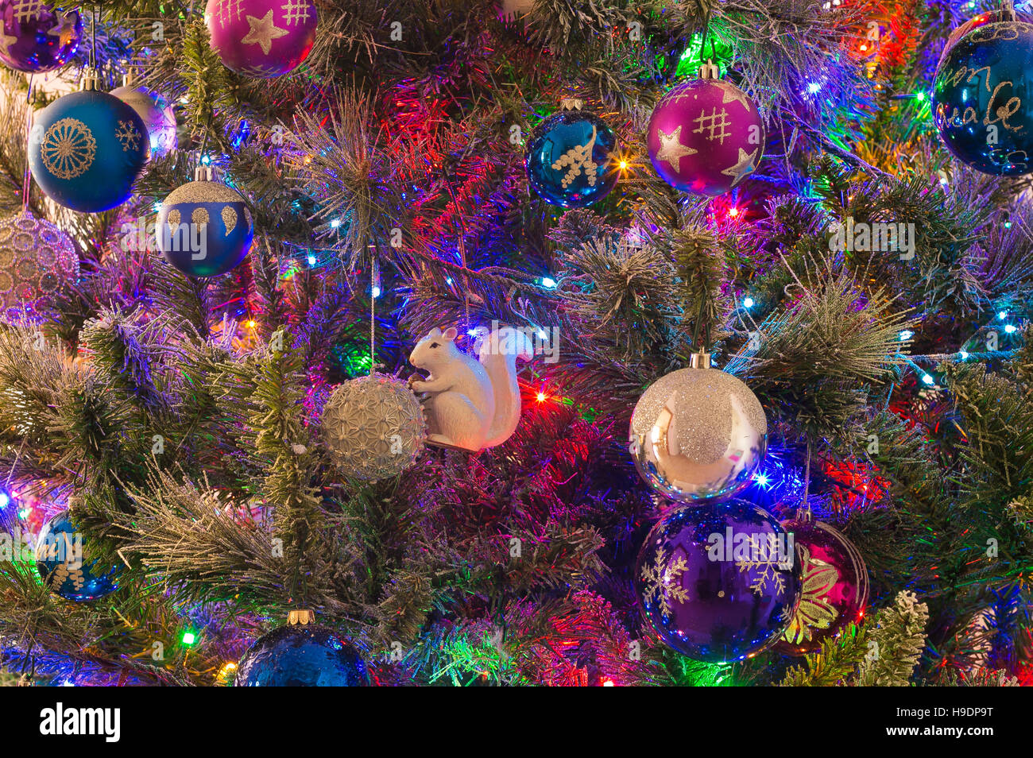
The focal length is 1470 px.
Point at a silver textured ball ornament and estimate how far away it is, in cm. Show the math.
Pixel: (698, 434)
Edges: (682, 502), (709, 357)
Apparent size = sqrt((709 - 682)^2 + (502 - 357)^2) = 147 px
Physical size: about 8.7 cm
Depth = focal length * physical size / apparent size = 1470 * 8.7 / 147 = 87.0 cm
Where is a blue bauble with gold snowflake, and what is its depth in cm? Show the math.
Pixel: (88, 150)
Edges: (79, 210), (93, 83)
Apparent size = sqrt((93 - 79)^2 + (210 - 83)^2) = 128 px
Physical size: about 8.7 cm
Depth = focal length * physical size / apparent size = 1470 * 8.7 / 128 = 99.9 cm
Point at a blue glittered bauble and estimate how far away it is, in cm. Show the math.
Pixel: (718, 581)
Edges: (636, 574), (798, 586)
Apparent size = sqrt((798 - 636)^2 + (586 - 574)^2) = 162 px
Physical size: about 9.9 cm
Depth = focal length * physical size / apparent size = 1470 * 9.9 / 162 = 89.8 cm
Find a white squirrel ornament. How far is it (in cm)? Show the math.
Pixel: (470, 388)
Edges: (458, 446), (493, 330)
Apparent size = sqrt((493 - 458)^2 + (446 - 330)^2) = 121 px
Physical size: about 8.1 cm
Depth = focal length * physical size / apparent size = 1470 * 8.1 / 121 = 98.4 cm
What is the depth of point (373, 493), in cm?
96.8
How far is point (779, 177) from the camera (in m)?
1.039
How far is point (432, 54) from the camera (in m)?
1.028
